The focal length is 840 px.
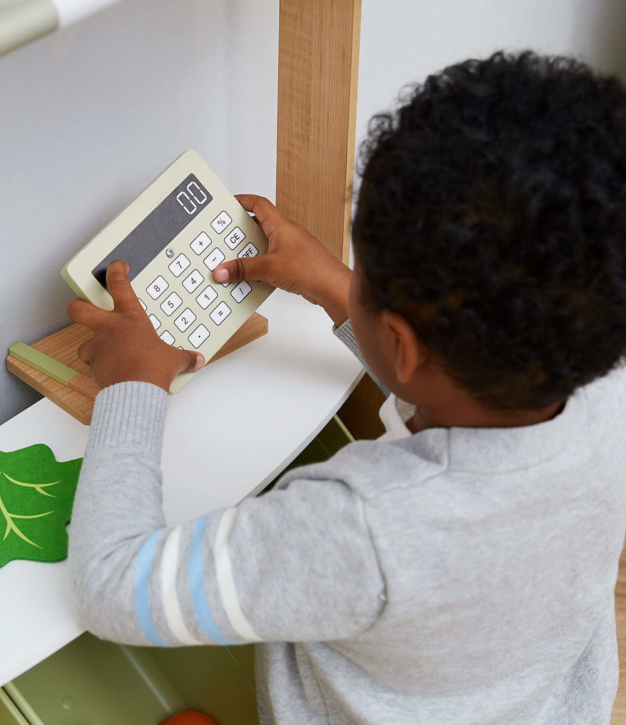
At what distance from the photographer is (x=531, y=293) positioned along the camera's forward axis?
1.43ft

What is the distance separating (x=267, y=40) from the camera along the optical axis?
98cm

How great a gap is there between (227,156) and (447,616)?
67cm

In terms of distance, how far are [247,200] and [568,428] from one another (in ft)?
1.54

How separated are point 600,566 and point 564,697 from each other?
0.57 ft

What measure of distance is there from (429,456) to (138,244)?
1.29 feet

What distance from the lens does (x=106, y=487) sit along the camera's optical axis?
1.87 feet

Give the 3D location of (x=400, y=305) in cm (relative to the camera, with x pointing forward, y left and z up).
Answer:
(48, -5, 3)

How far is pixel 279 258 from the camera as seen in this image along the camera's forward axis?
84cm

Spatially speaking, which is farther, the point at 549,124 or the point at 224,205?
the point at 224,205

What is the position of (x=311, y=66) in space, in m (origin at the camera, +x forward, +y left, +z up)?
(0.90, 0.00, 0.31)

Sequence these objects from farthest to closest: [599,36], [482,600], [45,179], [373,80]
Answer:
1. [599,36]
2. [373,80]
3. [45,179]
4. [482,600]

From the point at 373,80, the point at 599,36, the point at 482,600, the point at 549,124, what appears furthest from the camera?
the point at 599,36

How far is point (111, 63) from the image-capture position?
823 mm

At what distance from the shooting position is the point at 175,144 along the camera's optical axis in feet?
3.10

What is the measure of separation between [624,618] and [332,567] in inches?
43.0

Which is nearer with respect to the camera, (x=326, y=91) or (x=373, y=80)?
(x=326, y=91)

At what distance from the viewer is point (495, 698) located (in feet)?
2.03

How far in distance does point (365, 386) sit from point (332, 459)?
49 cm

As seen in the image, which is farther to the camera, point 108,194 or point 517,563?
point 108,194

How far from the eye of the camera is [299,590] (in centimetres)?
50

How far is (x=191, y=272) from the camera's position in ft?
2.68

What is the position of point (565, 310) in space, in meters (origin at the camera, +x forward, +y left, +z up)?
(0.44, -0.13, 0.03)
